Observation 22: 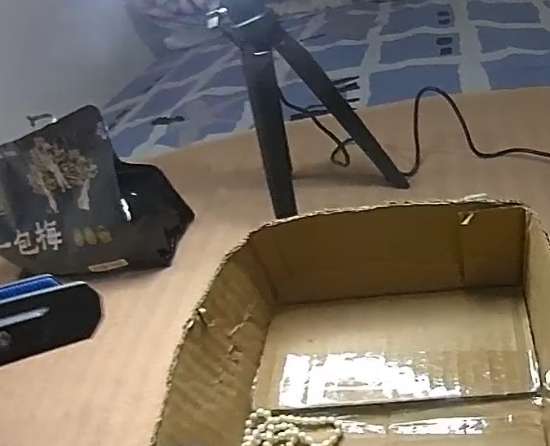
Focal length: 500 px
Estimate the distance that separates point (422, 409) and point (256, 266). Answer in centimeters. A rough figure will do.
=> ~13 cm
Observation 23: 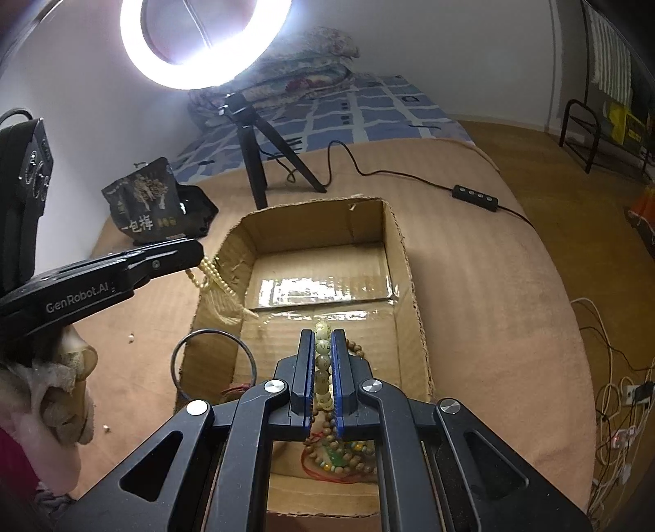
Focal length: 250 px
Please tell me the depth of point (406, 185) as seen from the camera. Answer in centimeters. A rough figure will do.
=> ~35 cm
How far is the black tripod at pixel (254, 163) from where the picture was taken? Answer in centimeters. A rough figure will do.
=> ~30 cm
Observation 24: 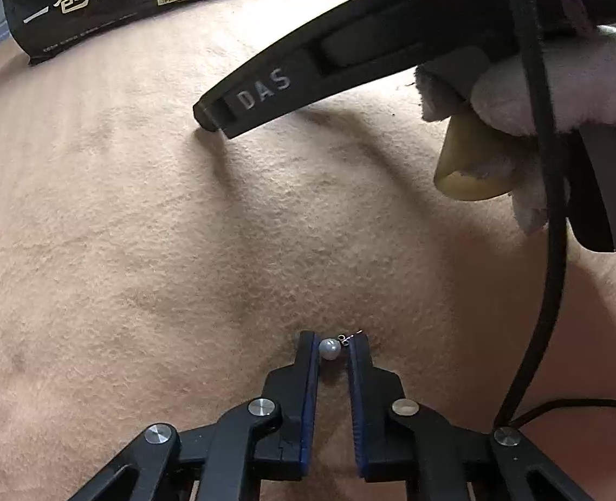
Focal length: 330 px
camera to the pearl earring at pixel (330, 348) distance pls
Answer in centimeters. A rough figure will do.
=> ~12 cm
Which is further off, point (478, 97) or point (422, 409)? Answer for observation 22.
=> point (478, 97)
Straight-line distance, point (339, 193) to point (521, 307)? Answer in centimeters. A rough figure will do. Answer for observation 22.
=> ~20 cm
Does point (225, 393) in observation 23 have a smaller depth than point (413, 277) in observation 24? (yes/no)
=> no
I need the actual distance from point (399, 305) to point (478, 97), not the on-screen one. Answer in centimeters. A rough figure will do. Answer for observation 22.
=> ~30 cm
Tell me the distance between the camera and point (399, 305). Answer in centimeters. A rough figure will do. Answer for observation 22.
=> ~28 cm
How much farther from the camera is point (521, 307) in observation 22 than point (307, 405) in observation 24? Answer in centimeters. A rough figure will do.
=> 17 cm
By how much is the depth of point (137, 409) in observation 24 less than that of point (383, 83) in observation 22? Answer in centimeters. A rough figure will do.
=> 50 cm
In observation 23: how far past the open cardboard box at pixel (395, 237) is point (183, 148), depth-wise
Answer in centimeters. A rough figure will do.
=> ~67 cm
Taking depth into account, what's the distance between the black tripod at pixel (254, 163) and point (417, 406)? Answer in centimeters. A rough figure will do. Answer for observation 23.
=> ~32 cm
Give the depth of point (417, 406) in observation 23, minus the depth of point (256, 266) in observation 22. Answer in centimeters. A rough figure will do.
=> -23 cm
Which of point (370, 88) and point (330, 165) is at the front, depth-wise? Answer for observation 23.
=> point (330, 165)
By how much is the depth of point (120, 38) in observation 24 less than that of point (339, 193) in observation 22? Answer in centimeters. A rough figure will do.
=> 20 cm
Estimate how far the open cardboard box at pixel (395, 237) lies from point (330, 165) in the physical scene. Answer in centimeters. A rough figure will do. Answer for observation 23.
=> ~27 cm
